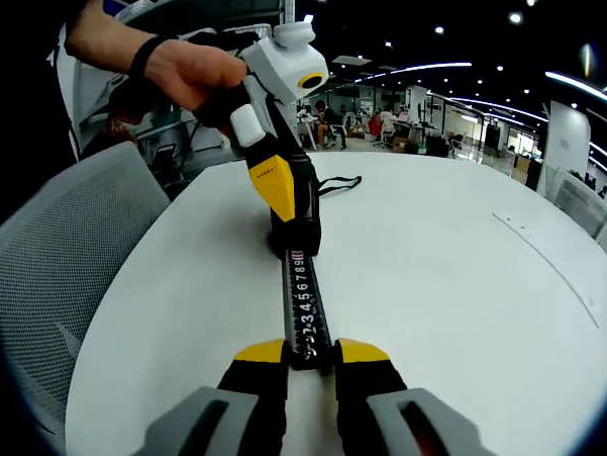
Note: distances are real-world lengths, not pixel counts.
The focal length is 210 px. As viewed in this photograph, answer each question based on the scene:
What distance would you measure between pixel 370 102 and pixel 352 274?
6237mm

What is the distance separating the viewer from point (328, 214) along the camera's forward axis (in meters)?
0.274

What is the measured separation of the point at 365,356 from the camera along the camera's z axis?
3.20 inches

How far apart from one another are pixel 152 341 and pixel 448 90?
22.581 feet

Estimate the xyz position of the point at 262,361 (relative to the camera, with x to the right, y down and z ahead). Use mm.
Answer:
(-19, 58, 79)

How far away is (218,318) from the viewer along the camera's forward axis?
0.143 metres

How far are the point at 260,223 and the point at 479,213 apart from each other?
348 millimetres

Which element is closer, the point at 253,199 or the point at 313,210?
the point at 313,210

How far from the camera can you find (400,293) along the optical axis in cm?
15.5

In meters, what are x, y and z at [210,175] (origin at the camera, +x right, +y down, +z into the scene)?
(-0.231, -0.132, 0.485)

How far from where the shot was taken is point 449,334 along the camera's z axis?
114 millimetres

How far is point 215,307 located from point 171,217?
0.222 m

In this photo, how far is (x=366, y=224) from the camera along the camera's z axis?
0.816ft

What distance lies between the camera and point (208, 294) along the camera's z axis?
16.5cm

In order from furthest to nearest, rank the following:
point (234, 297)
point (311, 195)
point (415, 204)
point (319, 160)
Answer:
1. point (319, 160)
2. point (415, 204)
3. point (311, 195)
4. point (234, 297)

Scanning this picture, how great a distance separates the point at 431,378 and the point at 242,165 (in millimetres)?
576

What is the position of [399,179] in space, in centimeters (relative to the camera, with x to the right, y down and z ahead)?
(19.4, -10.1, 39.7)

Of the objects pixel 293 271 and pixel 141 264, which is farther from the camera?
pixel 141 264

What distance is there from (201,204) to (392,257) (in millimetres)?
303

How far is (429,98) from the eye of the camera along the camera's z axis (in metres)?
4.287

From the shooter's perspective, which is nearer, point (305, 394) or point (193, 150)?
point (305, 394)

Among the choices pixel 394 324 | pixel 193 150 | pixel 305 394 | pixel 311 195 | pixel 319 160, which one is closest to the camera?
pixel 305 394

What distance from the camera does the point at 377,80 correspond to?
4.770m
